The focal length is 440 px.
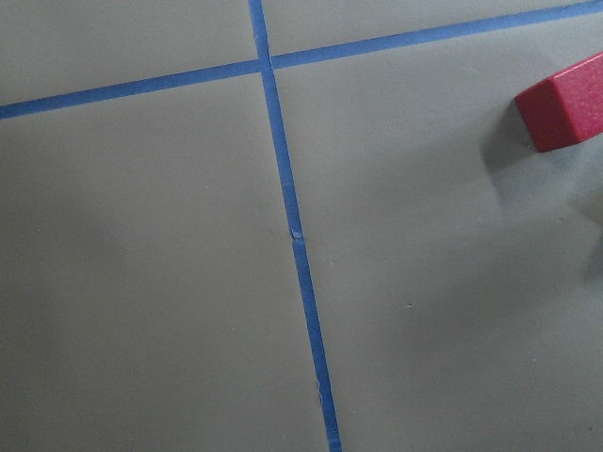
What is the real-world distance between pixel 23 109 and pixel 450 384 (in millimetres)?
392

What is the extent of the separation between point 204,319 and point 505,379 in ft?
0.789

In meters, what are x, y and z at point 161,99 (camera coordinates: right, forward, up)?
(-0.106, 0.332, 0.098)

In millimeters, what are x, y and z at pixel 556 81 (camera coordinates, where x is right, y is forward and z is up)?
(167, 287, 97)

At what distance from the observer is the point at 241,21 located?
33.0cm

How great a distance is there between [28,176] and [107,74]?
0.322 ft

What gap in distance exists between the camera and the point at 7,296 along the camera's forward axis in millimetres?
336

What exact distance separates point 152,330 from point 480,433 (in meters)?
0.271

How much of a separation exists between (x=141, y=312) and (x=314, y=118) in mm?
200

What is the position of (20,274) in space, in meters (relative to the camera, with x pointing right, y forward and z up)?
(-0.216, 0.336, -0.035)

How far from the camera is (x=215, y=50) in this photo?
1.086 feet

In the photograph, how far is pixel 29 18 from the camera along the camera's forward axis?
0.328 meters

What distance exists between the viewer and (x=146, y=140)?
1.093ft

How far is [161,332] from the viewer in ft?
1.113

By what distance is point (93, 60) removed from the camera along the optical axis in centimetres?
33.0

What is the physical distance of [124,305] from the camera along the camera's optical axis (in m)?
0.338

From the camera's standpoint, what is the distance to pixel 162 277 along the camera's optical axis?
33.8 centimetres

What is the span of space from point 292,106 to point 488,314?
221mm
